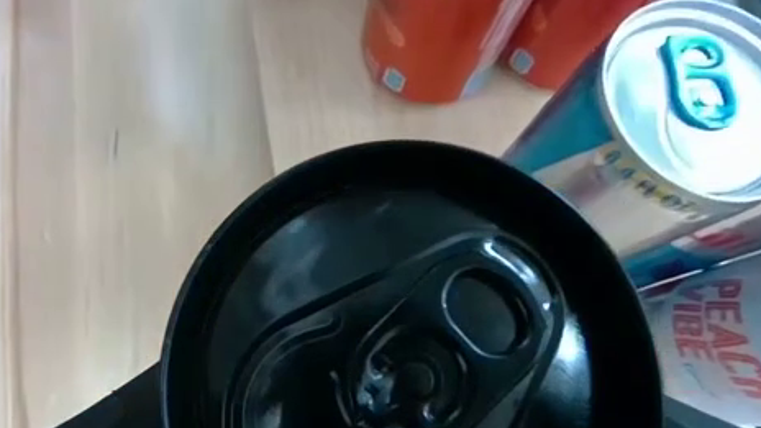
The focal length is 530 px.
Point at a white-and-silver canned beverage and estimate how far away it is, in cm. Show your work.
Position in the image: (674, 136)
Edges: (597, 56), (758, 203)
Span in the image = sqrt((758 - 597)^2 + (203 - 56)^2) = 218 px
True span ≈ 4.7 cm
Distance = focal length * true span / span in the image = 530 * 4.7 / 218 = 11.4 cm
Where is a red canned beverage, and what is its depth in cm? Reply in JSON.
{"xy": [445, 13], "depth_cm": 19.9}
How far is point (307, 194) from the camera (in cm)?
7.6
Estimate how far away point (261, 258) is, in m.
0.075
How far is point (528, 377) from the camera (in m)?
0.069
